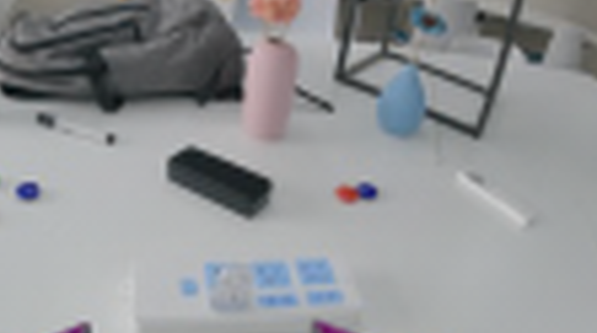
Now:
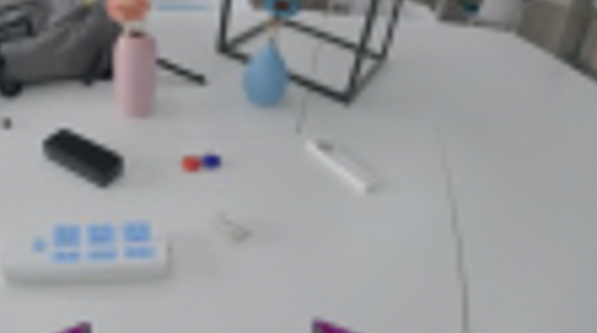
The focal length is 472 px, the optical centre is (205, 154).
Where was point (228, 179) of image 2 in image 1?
[390, 212]
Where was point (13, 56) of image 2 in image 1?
[117, 62]
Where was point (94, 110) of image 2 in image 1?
[216, 130]
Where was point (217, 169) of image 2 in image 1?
[376, 200]
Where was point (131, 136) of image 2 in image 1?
[269, 161]
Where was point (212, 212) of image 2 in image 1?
[383, 248]
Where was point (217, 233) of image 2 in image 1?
[396, 273]
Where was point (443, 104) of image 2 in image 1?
[558, 141]
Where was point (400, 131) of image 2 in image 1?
[533, 166]
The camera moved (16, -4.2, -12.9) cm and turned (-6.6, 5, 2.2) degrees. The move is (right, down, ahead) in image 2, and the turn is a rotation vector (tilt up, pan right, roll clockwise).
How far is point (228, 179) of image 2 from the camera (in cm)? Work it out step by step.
Same point in image 1: (390, 212)
Lens distortion: too large to triangulate
Depth by eye ≈ 75.6 cm
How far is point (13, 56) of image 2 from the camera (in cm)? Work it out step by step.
Same point in image 1: (117, 62)
Lens distortion: too large to triangulate
Depth by eye ≈ 86.4 cm
